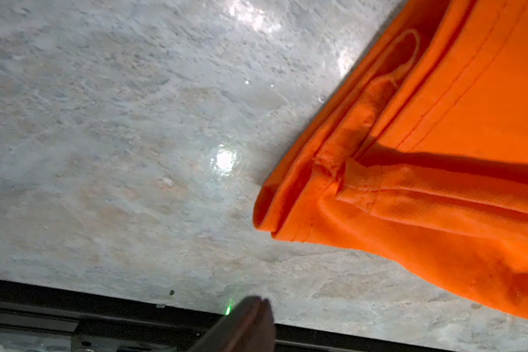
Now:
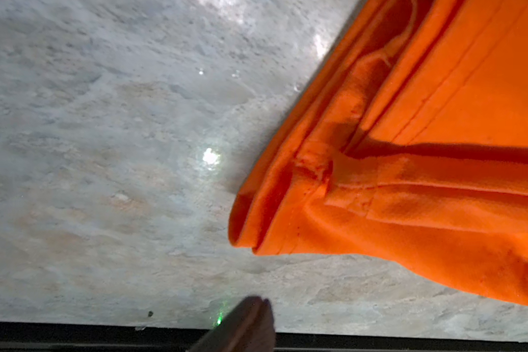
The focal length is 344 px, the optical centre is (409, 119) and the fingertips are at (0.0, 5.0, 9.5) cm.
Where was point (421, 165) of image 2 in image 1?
[419, 175]
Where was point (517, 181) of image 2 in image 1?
[500, 195]
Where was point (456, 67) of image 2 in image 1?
[448, 91]
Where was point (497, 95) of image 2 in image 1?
[483, 115]
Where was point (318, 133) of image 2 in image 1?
[335, 137]
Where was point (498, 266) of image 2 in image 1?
[487, 273]
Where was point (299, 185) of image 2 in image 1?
[316, 180]
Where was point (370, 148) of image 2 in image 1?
[377, 153]
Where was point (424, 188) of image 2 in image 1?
[420, 194]
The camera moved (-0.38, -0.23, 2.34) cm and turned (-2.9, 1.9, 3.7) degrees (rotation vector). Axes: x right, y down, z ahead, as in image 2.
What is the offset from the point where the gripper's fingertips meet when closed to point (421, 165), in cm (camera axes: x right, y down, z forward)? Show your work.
Same point in image 1: (419, 175)
Lens distortion: small, but non-square pixels can throw off triangulation
Depth by eye ≈ 12.1 cm
Right of the camera = (x − centre x) × depth / focal length = (421 − 409) × 12.1 / 344 = 0.4 cm
Down from the camera = (y − centre y) × depth / focal length = (165 − 119) × 12.1 / 344 = 1.6 cm
Offset = (right, down, depth) − fingertips = (0.4, 1.6, 12.1) − (0.0, 5.0, 9.5) = (0.4, -3.4, 2.6) cm
Between the fingers? no
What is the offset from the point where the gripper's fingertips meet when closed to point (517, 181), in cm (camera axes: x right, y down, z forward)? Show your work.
Same point in image 1: (500, 195)
Lens distortion: small
Without the rotation = (500, 195) rotated by (2.9, -1.9, -3.7) degrees = (491, 171)
Shift in x = 491 − 517 = -26 px
Pixels from centre = 491 − 409 = 82 px
Depth = (focal length × move right − pixels from centre × move ahead) / shift = (344 × (-0.38) − 82 × 2.34) / (-26) = (-130.72 − 191.88) / (-26) = -322.6 / (-26) = 12.4 cm
Right of the camera = (x − centre x) × depth / focal length = (517 − 409) × 12.4 / 344 = 3.9 cm
Down from the camera = (y − centre y) × depth / focal length = (181 − 119) × 12.4 / 344 = 2.2 cm
Offset = (right, down, depth) − fingertips = (3.9, 2.2, 12.4) − (0.0, 5.0, 9.5) = (3.9, -2.8, 2.9) cm
Between the fingers? no
